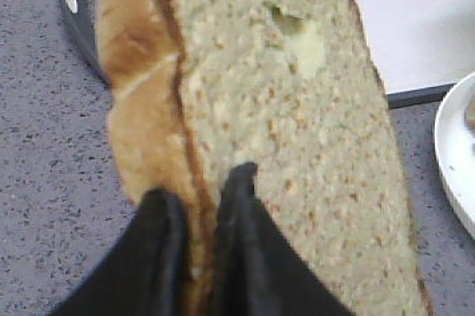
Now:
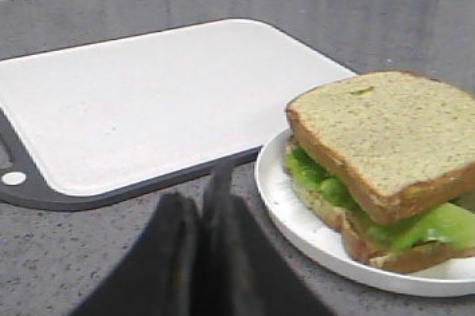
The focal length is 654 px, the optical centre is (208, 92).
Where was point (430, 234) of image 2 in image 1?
out of view
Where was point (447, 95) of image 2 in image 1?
out of view
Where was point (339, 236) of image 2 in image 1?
out of view
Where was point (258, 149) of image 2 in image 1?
[437, 90]
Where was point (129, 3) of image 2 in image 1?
out of view
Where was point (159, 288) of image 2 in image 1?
on the gripper
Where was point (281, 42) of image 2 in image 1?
out of view
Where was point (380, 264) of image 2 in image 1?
out of view
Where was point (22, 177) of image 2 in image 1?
hidden
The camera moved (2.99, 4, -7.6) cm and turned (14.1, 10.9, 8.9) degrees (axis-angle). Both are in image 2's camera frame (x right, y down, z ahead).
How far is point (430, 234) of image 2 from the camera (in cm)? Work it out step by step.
Match in image 1: out of view, so can't triangulate
Depth by eye ≈ 33.9 cm
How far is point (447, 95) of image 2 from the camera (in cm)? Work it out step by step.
Match in image 1: out of view, so can't triangulate
Depth by eye ≈ 42.2 cm
